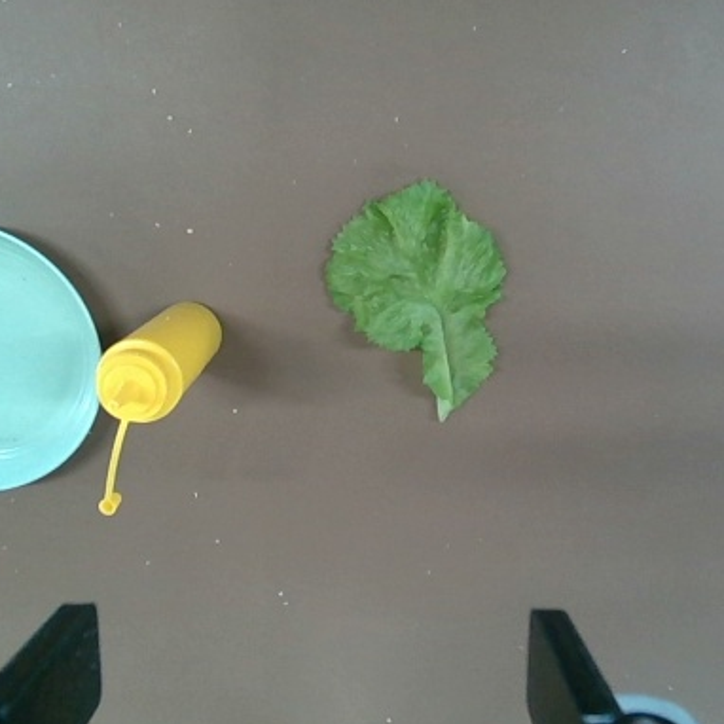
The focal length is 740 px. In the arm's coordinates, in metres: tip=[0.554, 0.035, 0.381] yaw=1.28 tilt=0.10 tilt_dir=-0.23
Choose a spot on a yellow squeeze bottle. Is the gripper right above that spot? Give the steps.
Yellow squeeze bottle: pixel (146, 370)
Spot straight below the gripper: (345, 327)
Gap right in the image: about -0.103 m
Gap up in the image: about 0.006 m, ignoring height (the point only appears below the landing spot because of the viewpoint)
Image right, in the arm's axes = (cos(yaw), sin(yaw)) = (cos(1.28), sin(1.28)) = (0.287, 0.958)
Image up, in the arm's axes = (-sin(yaw), cos(yaw)) = (-0.958, 0.287)
Move = gap right * image right + gap up * image up = -0.103 * (0.287, 0.958) + 0.006 * (-0.958, 0.287) = (-0.035, -0.097) m
New position = tip + move = (0.554, 0.035) + (-0.035, -0.097) = (0.519, -0.062) m
Length of the move = sqrt((-0.035)^2 + (-0.097)^2) = 0.103 m
Lined up (within 0.02 m)? 0.103 >= 0.02, so no
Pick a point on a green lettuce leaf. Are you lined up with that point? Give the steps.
Green lettuce leaf: pixel (416, 270)
Spot straight below the gripper: (345, 327)
Gap right in the image: about 0.051 m
Gap up in the image: about 0.042 m
Image right, in the arm's axes = (cos(yaw), sin(yaw)) = (cos(1.28), sin(1.28)) = (0.287, 0.958)
Image up, in the arm's axes = (-sin(yaw), cos(yaw)) = (-0.958, 0.287)
Move = gap right * image right + gap up * image up = 0.051 * (0.287, 0.958) + 0.042 * (-0.958, 0.287) = (-0.026, 0.061) m
New position = tip + move = (0.554, 0.035) + (-0.026, 0.061) = (0.528, 0.096) m
Length of the move = sqrt((-0.026)^2 + 0.061^2) = 0.066 m
Lined up (within 0.02 m)? 0.066 >= 0.02, so no
